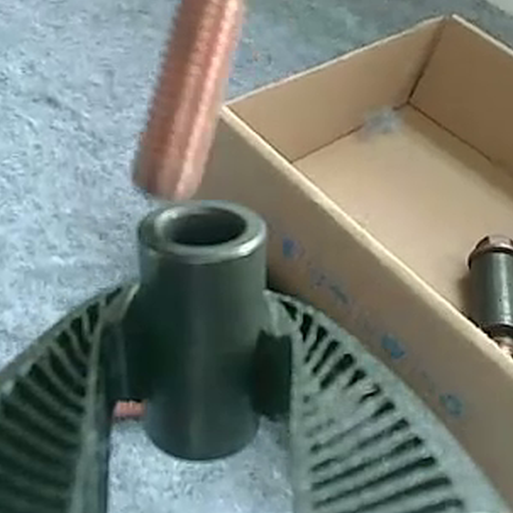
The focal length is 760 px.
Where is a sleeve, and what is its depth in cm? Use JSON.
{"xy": [198, 330], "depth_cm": 10.1}
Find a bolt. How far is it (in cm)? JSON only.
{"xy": [204, 41], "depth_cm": 9.1}
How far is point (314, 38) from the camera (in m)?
0.409
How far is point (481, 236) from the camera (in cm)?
31.3
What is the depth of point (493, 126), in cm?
34.4
